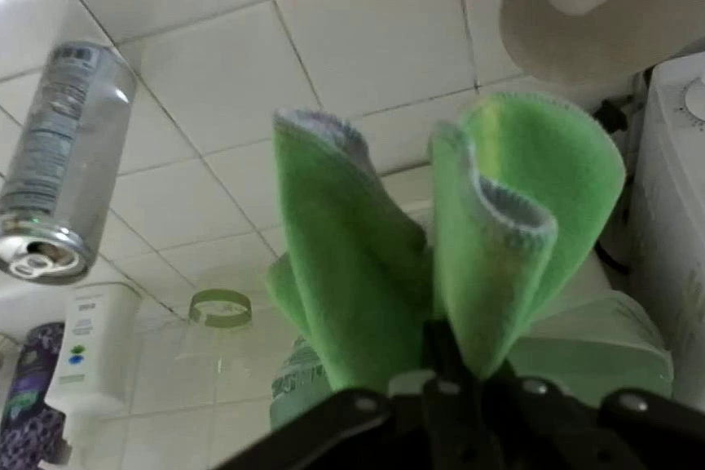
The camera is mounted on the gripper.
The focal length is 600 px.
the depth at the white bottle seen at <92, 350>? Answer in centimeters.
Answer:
61.2 cm
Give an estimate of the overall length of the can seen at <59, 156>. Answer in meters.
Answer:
0.156 m
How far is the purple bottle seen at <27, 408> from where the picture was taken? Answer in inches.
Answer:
26.7 in
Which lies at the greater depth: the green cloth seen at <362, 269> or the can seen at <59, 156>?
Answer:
the can
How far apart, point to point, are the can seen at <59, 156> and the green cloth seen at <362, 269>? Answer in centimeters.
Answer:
24.2 cm
